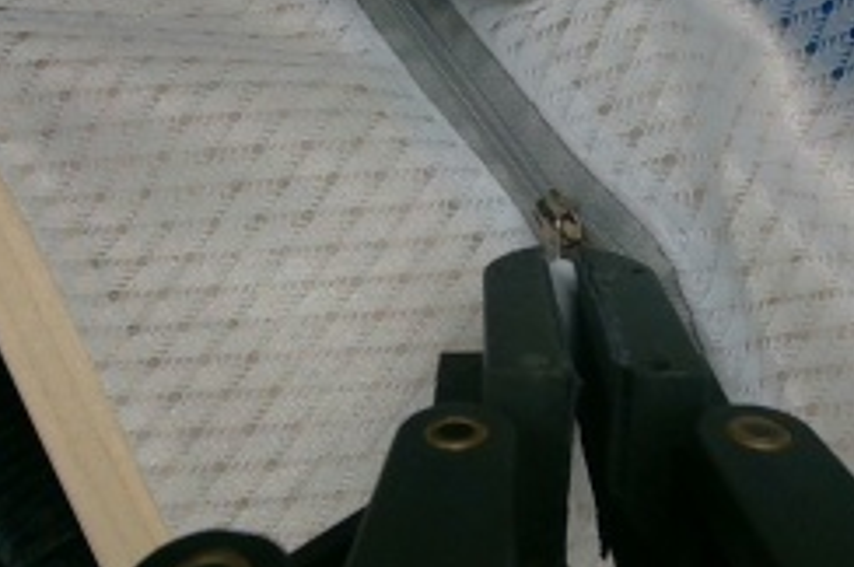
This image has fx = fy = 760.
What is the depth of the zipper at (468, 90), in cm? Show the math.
True span ≈ 1.3 cm
Endpoints: (443, 111), (500, 64)
Apparent span = √((500 − 443)² + (111 − 64)²) = 74 px
Distance = focal length × true span / apparent span = 760 × 1.3 / 74 = 13.4 cm
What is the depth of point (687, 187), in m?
0.126
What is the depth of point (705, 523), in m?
0.067
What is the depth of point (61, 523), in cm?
12.8
